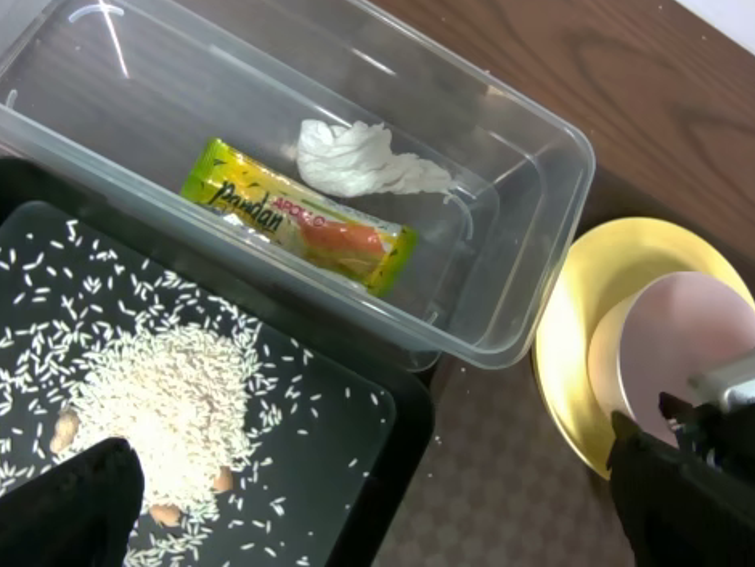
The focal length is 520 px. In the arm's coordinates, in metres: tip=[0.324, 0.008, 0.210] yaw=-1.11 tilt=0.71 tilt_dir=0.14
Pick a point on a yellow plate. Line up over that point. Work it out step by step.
Yellow plate: pixel (636, 248)
Going straight down, the gripper lands at: (272, 412)
Offset right in the picture ≈ 0.248 m
Offset up in the picture ≈ 0.111 m
Picture right, in the arm's axes = (cos(yaw), sin(yaw)) = (cos(-1.11), sin(-1.11)) = (0.445, -0.896)
Picture up, in the arm's axes = (-sin(yaw), cos(yaw)) = (0.896, 0.445)
Move = offset right * picture right + offset up * picture up = 0.248 * (0.445, -0.896) + 0.111 * (0.896, 0.445) = (0.210, -0.173) m
Target = tip + move = (0.324, 0.008) + (0.210, -0.173) = (0.534, -0.165) m
Length of the move = sqrt(0.210^2 + (-0.173)^2) = 0.272 m
Lined up before moving (within 0.02 m)? 0.272 >= 0.02, so no
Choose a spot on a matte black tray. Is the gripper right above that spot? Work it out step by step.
Matte black tray: pixel (5, 206)
Going straight down, the gripper lands at: (272, 412)
Offset right in the picture ≈ -0.149 m
Offset up in the picture ≈ 0.109 m
Picture right, in the arm's axes = (cos(yaw), sin(yaw)) = (cos(-1.11), sin(-1.11)) = (0.445, -0.896)
Picture up, in the arm's axes = (-sin(yaw), cos(yaw)) = (0.896, 0.445)
Move = offset right * picture right + offset up * picture up = -0.149 * (0.445, -0.896) + 0.109 * (0.896, 0.445) = (0.031, 0.182) m
Target = tip + move = (0.324, 0.008) + (0.031, 0.182) = (0.355, 0.190) m
Length of the move = sqrt(0.031^2 + 0.182^2) = 0.185 m
Lined up (within 0.02 m)? 0.185 >= 0.02, so no
